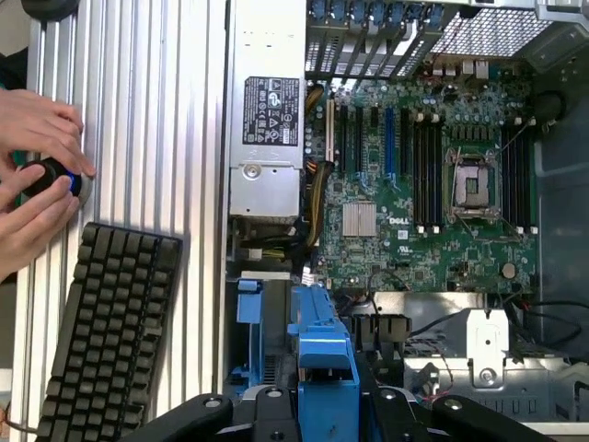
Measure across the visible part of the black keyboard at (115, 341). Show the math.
Real span ≈ 12.2 cm
Endpoints: (60, 329), (156, 350)
Span in the image = √((156 − 60)² + (350 − 329)²) = 98 px
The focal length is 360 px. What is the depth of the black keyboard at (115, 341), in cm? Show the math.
Distance = focal length × real span ÷ span in the image = 360 × 12.2 ÷ 98 = 44.8 cm
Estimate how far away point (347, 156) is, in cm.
48.4
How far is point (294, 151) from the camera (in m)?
0.332
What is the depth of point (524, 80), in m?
0.499
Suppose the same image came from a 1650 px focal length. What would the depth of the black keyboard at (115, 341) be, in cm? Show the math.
Distance = focal length × real span ÷ span in the image = 1650 × 12.2 ÷ 98 = 205.4 cm
